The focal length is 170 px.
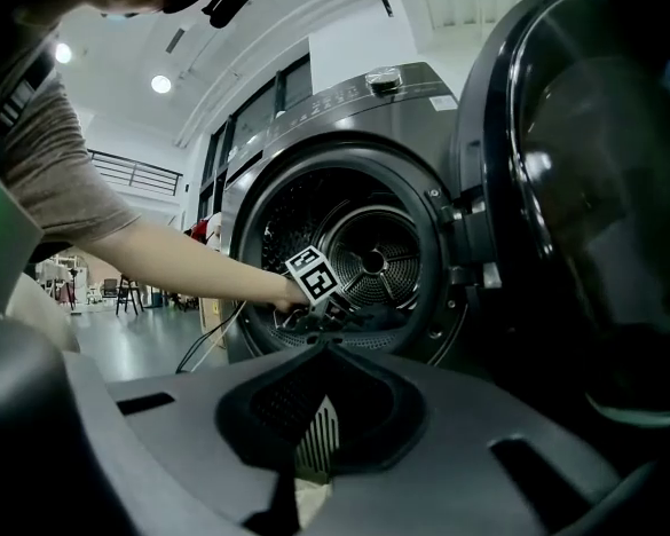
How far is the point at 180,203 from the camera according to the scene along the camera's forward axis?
3.387 m

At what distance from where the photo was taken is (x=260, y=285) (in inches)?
11.29

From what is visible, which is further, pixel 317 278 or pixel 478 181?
pixel 317 278

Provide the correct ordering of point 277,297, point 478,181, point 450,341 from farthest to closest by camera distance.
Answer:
point 277,297
point 450,341
point 478,181

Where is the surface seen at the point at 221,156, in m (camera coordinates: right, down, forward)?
(-2.418, -2.382, 2.843)

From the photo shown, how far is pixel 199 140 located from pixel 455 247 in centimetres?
580.6

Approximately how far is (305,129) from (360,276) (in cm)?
57.7

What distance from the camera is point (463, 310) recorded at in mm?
181

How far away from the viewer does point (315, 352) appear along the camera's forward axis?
98mm

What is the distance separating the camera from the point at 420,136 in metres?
0.190

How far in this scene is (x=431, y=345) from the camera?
203mm

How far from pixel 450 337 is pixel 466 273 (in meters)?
0.087

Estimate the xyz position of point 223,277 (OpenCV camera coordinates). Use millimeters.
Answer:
(-177, 17, 245)

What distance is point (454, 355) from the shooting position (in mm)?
180

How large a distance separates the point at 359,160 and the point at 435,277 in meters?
0.207

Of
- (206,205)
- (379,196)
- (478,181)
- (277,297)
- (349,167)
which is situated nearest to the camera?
(478,181)

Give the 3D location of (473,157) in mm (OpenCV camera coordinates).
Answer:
(130, -99, 118)

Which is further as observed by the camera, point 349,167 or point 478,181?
point 349,167

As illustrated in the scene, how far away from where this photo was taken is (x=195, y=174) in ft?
10.239

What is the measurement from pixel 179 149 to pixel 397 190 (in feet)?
21.245

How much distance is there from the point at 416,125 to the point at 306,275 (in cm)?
28.8

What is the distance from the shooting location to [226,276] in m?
0.248

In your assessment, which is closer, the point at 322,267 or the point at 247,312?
the point at 322,267
